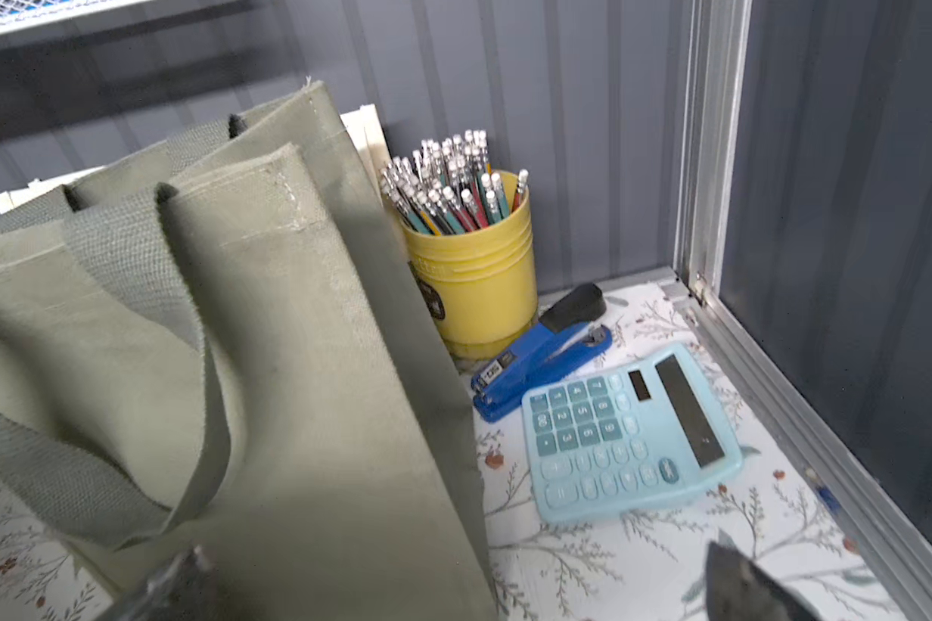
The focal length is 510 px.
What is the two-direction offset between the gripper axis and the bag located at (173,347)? 12.8 cm to the left / 3.3 cm down
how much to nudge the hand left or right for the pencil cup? 0.8 cm to the right
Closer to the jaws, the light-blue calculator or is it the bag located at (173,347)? the bag
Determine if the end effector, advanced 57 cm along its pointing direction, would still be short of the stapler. no
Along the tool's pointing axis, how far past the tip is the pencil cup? approximately 32.1 cm
